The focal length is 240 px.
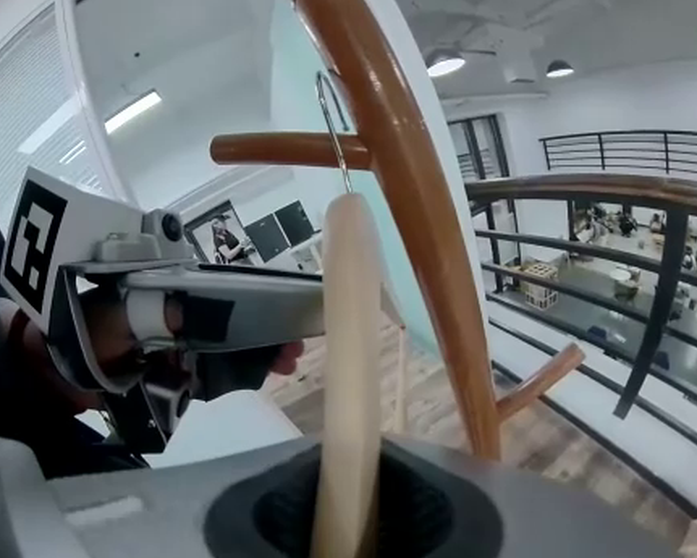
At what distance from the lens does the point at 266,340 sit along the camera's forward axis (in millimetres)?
113

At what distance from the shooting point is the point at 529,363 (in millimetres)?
1054

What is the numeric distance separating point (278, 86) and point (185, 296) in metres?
2.715

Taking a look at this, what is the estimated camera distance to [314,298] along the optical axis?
122mm

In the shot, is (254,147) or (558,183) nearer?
(254,147)

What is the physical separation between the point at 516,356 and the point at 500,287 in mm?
3798

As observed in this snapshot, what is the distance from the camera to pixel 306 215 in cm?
294.2

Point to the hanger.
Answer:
(346,366)

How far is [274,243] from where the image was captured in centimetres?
286.0

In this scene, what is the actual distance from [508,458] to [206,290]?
1269 mm

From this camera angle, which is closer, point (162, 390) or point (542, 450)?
point (162, 390)

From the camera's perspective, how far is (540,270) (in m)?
4.978

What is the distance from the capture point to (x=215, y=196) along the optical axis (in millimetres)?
2889

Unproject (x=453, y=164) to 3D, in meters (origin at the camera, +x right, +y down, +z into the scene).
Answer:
(0.402, -0.458, 0.876)

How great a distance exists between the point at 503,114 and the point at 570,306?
14.926ft

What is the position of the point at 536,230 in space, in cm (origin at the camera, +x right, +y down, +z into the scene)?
(473.8, -135.9, 526.6)

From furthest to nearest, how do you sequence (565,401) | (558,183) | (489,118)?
(489,118) → (565,401) → (558,183)

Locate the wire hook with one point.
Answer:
(327, 115)

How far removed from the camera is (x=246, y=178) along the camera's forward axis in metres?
2.955
